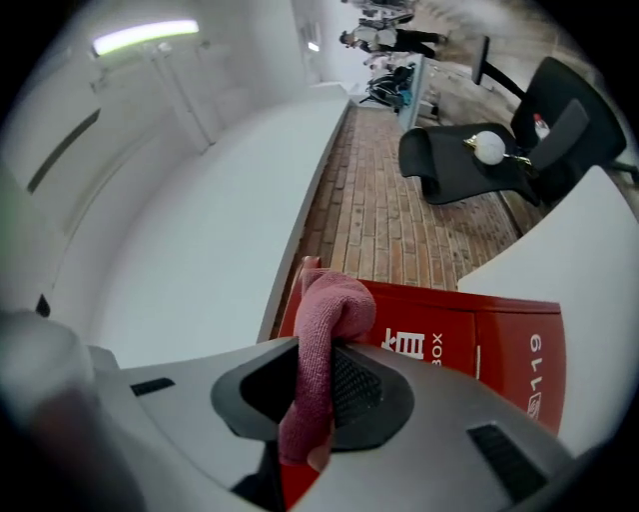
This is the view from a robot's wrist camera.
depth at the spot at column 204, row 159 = 97.1 cm
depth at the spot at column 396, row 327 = 12.9 cm
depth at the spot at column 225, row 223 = 56.7 cm
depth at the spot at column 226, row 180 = 72.5 cm
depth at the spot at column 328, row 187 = 79.1 cm
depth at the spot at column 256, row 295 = 42.2 cm
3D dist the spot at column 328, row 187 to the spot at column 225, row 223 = 56.2 cm
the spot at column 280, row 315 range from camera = 52.1 cm
